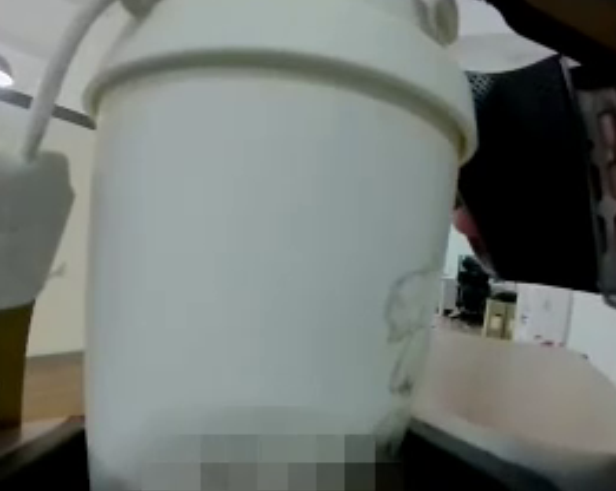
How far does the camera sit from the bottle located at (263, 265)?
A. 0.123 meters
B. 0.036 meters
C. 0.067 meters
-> C.
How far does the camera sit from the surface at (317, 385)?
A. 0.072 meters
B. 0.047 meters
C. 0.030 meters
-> A.
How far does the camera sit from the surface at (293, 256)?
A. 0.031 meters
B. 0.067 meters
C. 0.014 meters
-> B.
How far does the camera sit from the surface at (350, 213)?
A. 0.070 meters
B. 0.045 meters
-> A.
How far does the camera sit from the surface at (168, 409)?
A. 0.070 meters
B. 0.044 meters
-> A.
